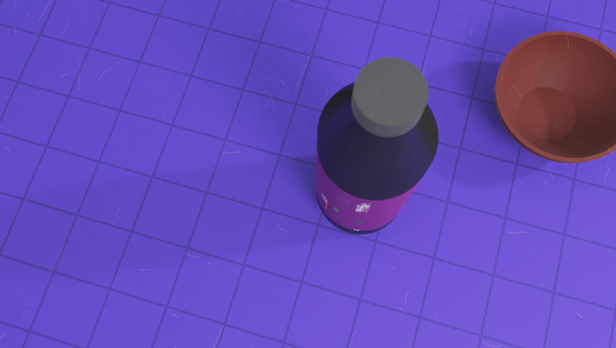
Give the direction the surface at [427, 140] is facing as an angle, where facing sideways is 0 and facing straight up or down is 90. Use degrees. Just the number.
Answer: 26
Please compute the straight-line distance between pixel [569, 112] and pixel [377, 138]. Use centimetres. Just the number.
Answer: 22.0
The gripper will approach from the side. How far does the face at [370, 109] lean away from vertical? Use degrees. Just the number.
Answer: 90
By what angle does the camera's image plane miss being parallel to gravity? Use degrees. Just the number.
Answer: 74
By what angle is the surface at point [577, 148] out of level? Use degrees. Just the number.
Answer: 48
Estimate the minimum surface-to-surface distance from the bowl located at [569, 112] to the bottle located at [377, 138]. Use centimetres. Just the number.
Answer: 6.7
